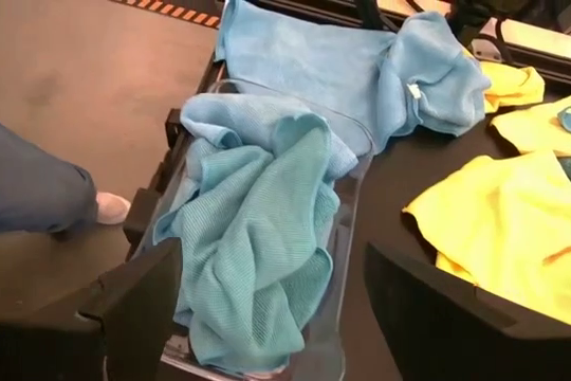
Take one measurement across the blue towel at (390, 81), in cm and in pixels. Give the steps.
True span ~ 35.5 cm
Opposite edges: (228, 71), (488, 87)
Span in the image = sqrt((488 - 228)**2 + (87 - 71)**2) = 260 px
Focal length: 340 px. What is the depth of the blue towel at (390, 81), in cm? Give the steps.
Depth = focal length * true span / span in the image = 340 * 35.5 / 260 = 46.4 cm
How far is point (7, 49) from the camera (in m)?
1.51
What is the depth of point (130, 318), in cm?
6.7
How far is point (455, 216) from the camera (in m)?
0.41
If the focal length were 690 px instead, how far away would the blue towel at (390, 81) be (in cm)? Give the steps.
Depth = focal length * true span / span in the image = 690 * 35.5 / 260 = 94.2 cm
